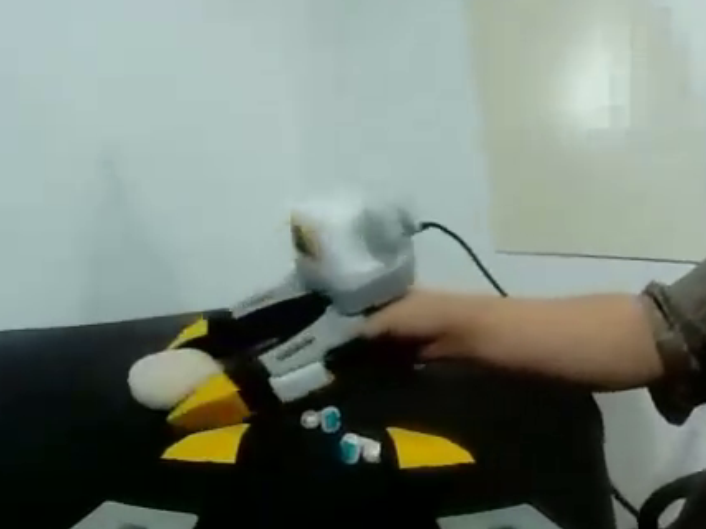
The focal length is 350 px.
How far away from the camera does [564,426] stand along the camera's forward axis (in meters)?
0.213

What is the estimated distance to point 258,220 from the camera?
0.834 meters

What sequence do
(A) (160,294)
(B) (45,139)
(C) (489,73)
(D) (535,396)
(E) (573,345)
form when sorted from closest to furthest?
(E) (573,345) < (D) (535,396) < (B) (45,139) < (A) (160,294) < (C) (489,73)

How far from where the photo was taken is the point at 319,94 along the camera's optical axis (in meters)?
0.947

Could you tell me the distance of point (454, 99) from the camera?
759mm

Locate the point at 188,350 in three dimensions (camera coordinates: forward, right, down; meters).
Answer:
(0.210, -0.109, 0.058)

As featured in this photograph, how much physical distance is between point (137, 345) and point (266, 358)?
0.295m

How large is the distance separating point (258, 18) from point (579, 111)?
835 mm

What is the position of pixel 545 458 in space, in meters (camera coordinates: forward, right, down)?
(0.173, 0.126, 0.122)

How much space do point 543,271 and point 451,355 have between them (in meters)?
0.556

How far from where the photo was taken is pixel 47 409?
16.9 centimetres

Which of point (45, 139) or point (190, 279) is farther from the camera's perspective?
point (190, 279)

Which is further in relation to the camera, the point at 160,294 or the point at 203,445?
the point at 160,294

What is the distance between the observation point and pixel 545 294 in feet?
2.242

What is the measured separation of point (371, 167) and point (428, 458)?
854 mm

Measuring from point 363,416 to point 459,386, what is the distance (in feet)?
0.382

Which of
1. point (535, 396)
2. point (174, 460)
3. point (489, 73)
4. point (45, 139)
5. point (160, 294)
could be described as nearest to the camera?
point (174, 460)

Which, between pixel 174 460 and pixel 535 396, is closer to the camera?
pixel 174 460

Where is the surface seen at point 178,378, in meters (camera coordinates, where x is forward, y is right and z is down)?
(0.181, -0.102, 0.068)

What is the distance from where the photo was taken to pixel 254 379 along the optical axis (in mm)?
184

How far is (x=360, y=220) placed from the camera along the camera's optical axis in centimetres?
19.3

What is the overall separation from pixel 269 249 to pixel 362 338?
714 mm

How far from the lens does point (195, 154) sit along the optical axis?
2.141 feet
